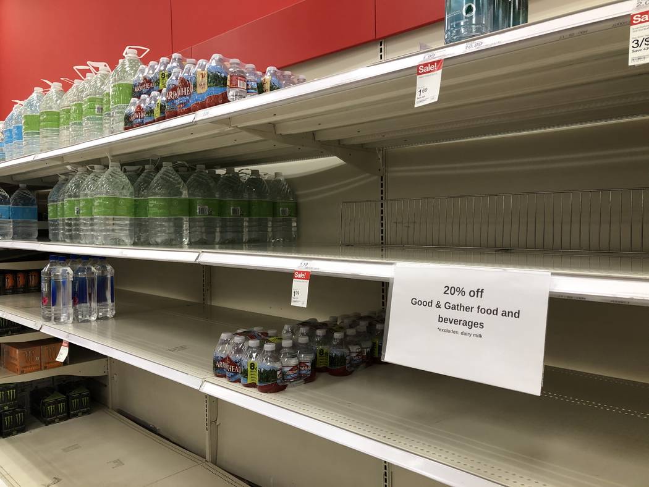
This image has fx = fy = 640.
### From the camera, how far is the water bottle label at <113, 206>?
211.1 centimeters

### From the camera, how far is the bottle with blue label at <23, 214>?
284.0 centimeters

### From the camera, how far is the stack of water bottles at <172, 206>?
208.6 centimeters

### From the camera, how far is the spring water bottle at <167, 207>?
208.1 centimeters

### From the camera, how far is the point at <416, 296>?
124.6 centimeters

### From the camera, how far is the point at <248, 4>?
233.1 centimeters

